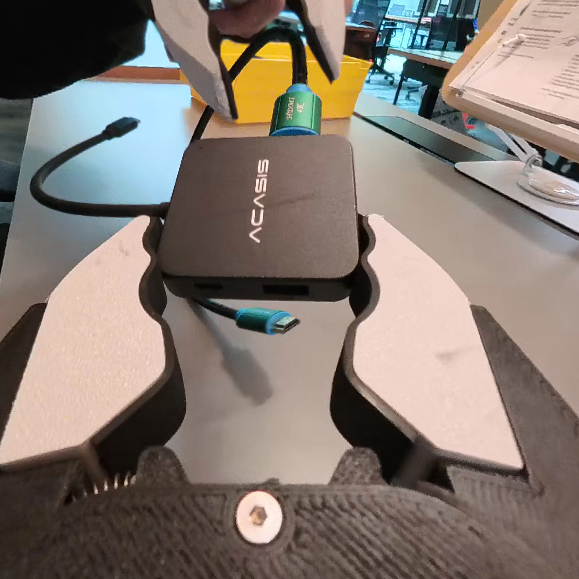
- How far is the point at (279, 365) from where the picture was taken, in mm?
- 246 millimeters
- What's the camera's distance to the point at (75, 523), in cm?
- 5.1 centimeters
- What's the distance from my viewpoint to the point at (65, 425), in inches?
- 2.5 inches
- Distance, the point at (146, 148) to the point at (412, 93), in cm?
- 508.9 centimeters
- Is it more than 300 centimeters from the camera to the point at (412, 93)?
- Yes
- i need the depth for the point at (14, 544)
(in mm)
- 49 millimeters
